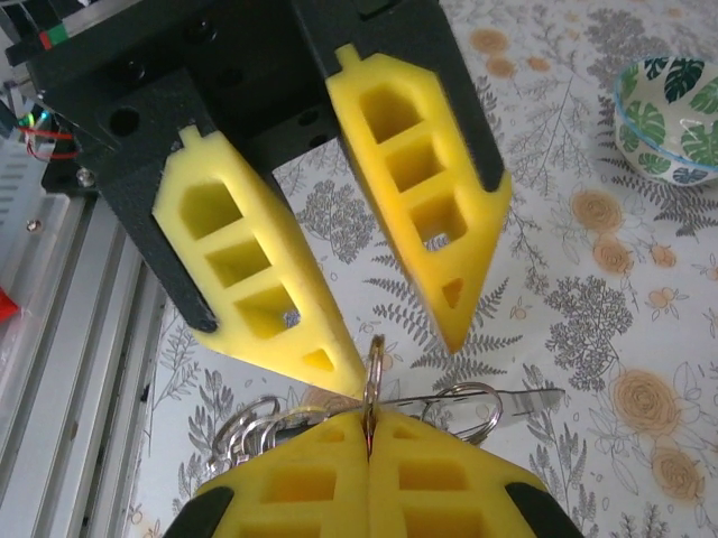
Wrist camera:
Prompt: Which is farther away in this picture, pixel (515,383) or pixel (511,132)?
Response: pixel (511,132)

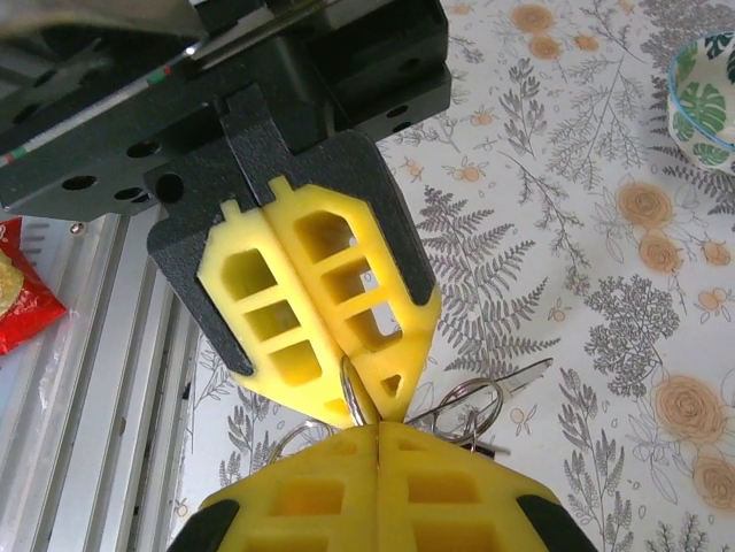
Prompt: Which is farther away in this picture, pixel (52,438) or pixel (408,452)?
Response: pixel (52,438)

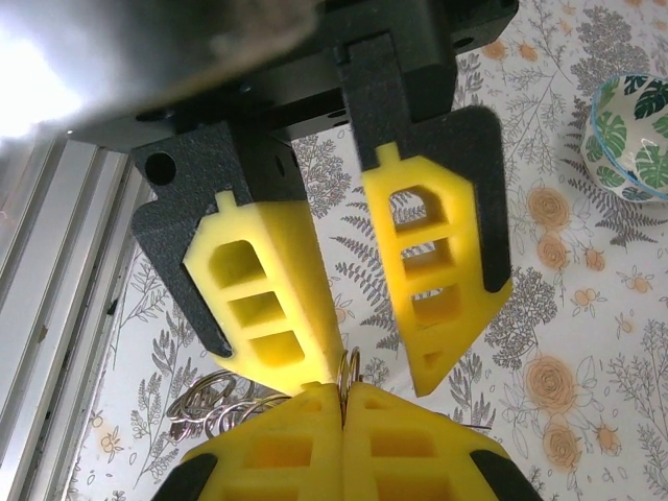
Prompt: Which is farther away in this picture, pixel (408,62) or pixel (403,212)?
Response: pixel (403,212)

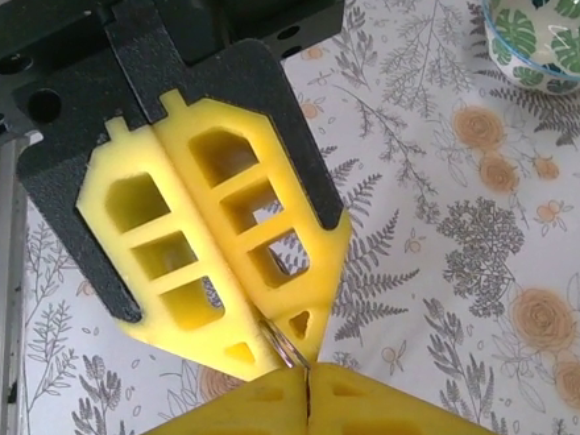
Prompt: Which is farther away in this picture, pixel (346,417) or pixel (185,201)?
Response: pixel (185,201)

